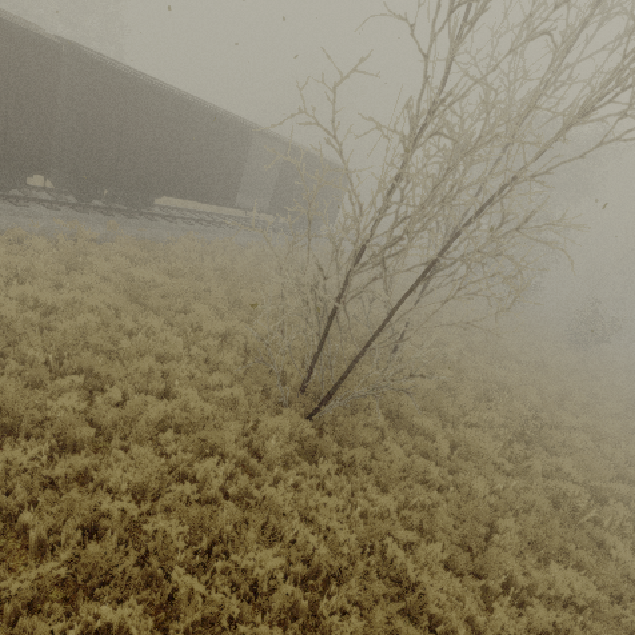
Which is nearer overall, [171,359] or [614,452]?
[171,359]

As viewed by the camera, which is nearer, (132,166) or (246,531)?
(246,531)

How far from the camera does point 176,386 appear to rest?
325 inches

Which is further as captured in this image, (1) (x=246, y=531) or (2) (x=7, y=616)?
(1) (x=246, y=531)

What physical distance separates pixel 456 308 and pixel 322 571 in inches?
876

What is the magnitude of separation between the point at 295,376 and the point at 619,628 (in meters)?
7.22

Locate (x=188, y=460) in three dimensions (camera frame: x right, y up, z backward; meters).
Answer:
(-2.09, -2.33, -6.65)

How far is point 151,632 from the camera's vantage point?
4171mm

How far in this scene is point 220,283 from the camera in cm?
1475

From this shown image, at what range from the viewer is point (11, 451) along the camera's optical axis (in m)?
5.07

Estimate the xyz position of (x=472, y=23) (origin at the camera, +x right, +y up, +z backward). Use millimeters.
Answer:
(2465, 4641, -7386)

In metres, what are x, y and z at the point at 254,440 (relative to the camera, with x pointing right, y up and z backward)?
(-1.17, -2.28, -7.60)

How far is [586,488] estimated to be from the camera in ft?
34.9

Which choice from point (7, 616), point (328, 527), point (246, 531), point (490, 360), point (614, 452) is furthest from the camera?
point (490, 360)

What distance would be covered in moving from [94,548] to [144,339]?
5.21 meters

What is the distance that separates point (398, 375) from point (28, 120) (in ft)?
43.1

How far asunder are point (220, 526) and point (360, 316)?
12945 mm

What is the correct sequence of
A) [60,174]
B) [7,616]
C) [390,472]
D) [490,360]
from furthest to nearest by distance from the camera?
[490,360], [60,174], [390,472], [7,616]

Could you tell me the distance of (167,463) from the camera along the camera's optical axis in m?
6.46

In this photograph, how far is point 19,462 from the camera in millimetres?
5129

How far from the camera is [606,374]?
81.5 ft

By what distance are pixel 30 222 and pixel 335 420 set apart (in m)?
11.3

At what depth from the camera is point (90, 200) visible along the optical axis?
16201 millimetres
